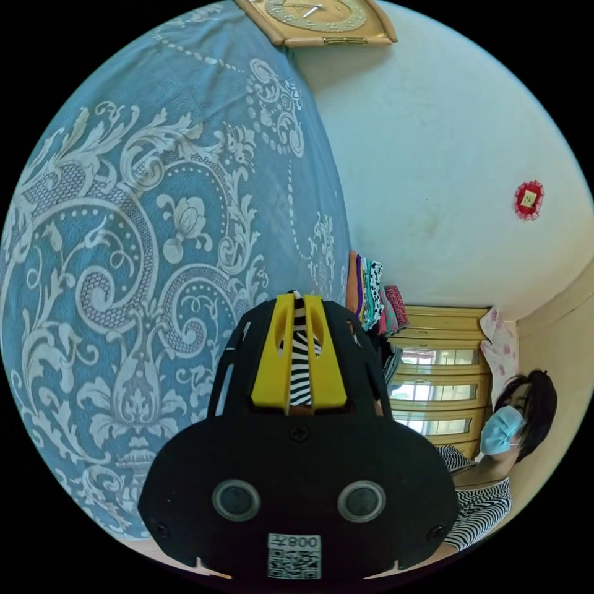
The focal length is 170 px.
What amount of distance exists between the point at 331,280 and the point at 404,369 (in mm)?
2509

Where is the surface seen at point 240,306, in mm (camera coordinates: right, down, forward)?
(-105, 8, 304)

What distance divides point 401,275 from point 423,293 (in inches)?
28.17

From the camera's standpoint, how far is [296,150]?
44.8cm

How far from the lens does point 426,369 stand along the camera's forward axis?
231.1 centimetres

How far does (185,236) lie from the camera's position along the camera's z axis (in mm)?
191

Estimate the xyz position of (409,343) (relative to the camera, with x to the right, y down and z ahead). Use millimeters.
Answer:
(1852, 684, 2522)

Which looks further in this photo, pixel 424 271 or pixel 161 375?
pixel 424 271

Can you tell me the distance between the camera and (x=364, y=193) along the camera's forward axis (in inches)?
44.30

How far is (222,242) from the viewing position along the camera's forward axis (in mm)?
254

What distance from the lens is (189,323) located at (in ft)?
0.679

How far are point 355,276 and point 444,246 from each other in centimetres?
105.4

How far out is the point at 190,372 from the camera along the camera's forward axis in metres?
0.204

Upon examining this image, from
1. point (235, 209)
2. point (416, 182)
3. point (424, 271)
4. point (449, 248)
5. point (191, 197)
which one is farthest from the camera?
point (424, 271)

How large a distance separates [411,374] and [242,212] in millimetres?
3183

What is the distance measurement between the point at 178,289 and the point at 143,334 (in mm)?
71

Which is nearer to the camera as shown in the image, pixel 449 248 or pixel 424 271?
pixel 449 248

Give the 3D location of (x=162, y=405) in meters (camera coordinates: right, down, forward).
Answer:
(-0.173, 0.131, 0.155)

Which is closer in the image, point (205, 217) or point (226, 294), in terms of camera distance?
point (205, 217)

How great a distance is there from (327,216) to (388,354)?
1.779m

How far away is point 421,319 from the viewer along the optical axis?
257.4cm

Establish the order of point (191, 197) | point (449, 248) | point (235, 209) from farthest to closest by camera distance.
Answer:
point (449, 248)
point (235, 209)
point (191, 197)

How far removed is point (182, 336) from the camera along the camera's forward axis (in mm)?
197
